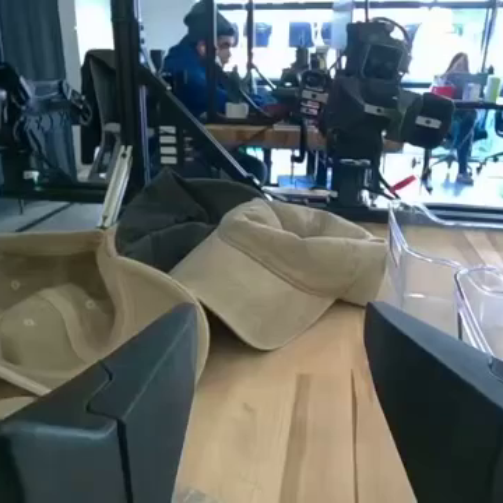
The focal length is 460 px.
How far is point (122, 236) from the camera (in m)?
0.582
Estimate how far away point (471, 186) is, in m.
4.078
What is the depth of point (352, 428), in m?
0.321
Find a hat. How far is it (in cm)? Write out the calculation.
Position in the image: (285, 259)
Endpoints: (228, 213), (329, 305)
Size in pixels = √((329 − 228)² + (305 − 213)²) = 137 px
Actual size ≈ 14.5 cm
Depth = focal length × actual size ÷ size in pixels = 460 × 14.5 ÷ 137 = 48.7 cm
